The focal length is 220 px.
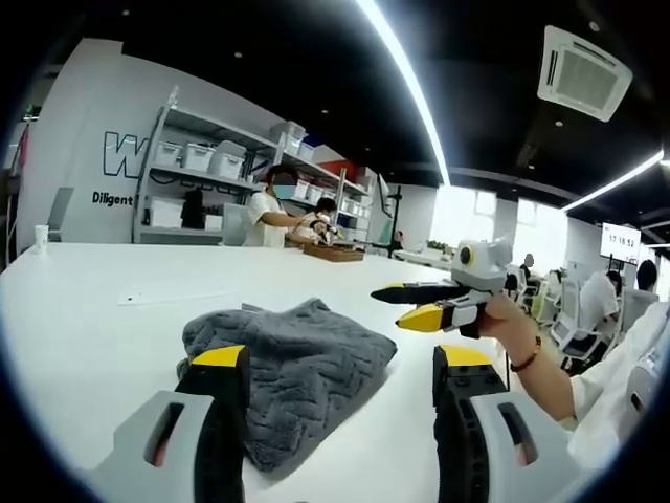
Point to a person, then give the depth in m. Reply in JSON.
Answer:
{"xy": [270, 204], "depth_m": 1.560}

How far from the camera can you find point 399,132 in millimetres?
3447

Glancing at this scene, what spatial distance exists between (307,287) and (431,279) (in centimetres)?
81.5

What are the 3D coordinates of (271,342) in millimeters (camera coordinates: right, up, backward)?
(-69, -93, -208)

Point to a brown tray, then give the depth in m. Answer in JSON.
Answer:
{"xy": [335, 252], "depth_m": 1.263}

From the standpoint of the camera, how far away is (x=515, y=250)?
4369mm

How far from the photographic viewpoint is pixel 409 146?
393.6 cm

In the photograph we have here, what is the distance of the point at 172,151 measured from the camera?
149.3cm

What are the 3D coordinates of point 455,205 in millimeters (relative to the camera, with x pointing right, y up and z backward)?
(3099, 1206, -5211)

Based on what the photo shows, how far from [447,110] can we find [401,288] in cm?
340.4

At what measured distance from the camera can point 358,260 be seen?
1.435 m

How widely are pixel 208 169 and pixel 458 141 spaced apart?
404.7 cm

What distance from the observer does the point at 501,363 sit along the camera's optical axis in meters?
0.299

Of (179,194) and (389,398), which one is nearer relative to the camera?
(389,398)

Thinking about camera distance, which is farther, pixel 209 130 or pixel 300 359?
pixel 209 130

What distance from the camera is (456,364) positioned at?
0.082 metres

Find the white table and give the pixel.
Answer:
(94,314)

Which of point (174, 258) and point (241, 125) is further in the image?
point (241, 125)

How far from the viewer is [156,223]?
60.73 inches

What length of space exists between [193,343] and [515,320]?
0.409 meters
